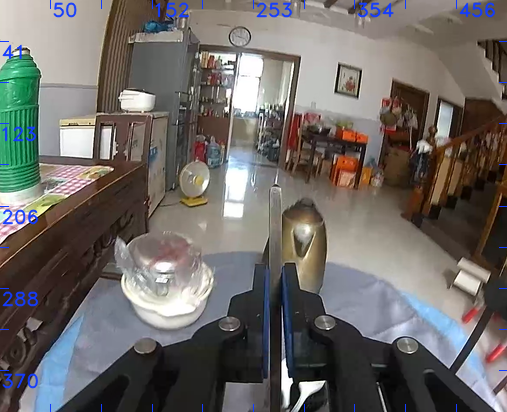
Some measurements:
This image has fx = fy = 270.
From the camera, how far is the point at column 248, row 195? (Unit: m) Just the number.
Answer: 3.1
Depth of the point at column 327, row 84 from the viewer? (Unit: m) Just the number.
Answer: 4.2
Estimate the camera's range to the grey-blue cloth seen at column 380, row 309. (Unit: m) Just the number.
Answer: 0.6
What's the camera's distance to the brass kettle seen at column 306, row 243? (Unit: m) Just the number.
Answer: 0.5
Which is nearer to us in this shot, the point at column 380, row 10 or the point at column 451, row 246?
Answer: point at column 451, row 246
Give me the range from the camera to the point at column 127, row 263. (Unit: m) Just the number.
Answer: 0.4
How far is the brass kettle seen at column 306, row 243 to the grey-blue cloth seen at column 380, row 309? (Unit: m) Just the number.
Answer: 0.3
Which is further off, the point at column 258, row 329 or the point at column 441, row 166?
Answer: point at column 441, row 166
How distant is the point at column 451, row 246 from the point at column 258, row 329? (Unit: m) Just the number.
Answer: 2.8
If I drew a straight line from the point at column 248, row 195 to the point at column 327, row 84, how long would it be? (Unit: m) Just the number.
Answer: 2.6
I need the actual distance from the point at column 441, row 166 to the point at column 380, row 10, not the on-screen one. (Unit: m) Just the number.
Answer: 2.4
